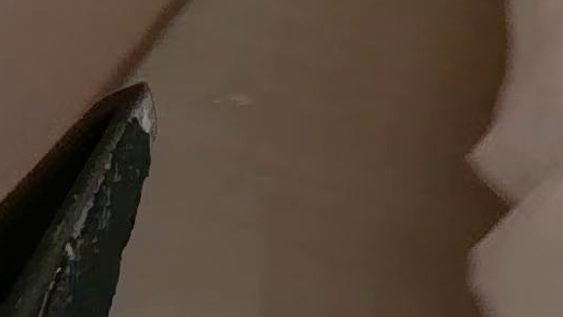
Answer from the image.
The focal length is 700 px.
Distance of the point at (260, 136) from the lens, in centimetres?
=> 132.0 centimetres
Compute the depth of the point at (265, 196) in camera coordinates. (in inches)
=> 48.6 inches
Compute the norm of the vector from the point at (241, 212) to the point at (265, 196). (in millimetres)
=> 54 millimetres
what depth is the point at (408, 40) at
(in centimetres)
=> 155.2 centimetres
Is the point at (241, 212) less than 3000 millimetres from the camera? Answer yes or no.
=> Yes
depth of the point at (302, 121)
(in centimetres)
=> 135.7 centimetres
